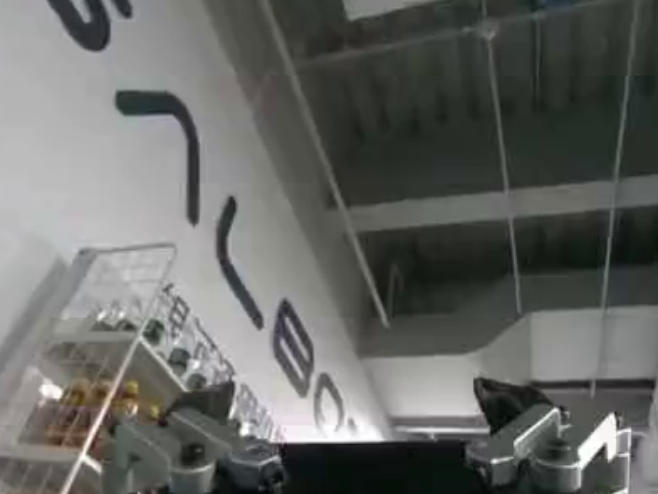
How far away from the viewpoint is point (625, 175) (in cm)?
182.0

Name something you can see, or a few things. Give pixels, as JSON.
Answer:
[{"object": "wire shelf", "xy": [59, 412]}]

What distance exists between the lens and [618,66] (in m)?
1.834

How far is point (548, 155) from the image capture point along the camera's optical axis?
1.963 meters

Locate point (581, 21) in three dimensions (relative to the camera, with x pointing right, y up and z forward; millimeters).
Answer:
(811, 722, 1754)

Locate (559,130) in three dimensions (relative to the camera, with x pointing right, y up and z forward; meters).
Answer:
(0.842, 0.424, 1.993)

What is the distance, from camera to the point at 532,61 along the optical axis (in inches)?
74.24

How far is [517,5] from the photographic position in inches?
69.20

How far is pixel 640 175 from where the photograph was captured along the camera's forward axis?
1803 millimetres

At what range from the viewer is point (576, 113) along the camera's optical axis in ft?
6.562

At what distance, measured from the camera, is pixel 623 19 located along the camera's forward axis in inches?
67.85

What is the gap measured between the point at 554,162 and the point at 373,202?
2.196ft
